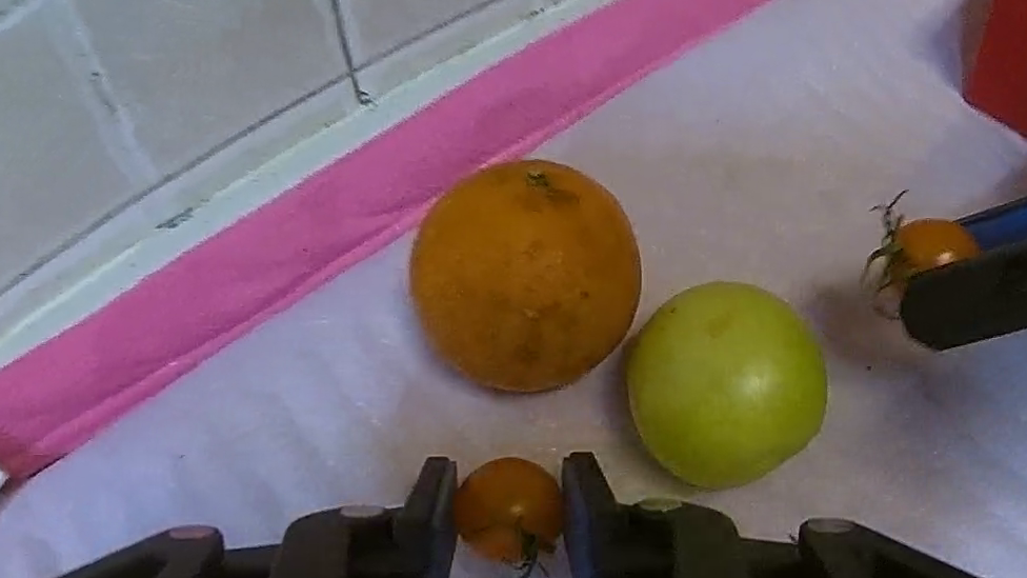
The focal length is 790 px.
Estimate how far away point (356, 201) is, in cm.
24.1
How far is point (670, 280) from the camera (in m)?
0.22
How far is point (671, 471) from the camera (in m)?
0.17
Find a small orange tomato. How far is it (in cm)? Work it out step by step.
Pixel: (505, 509)
Edges: (508, 457), (508, 564)
Size in the image = 564 - 457 = 107 px
True size ≈ 2.0 cm
Depth = focal length · true size / size in the image = 790 · 2.0 / 107 = 14.8 cm
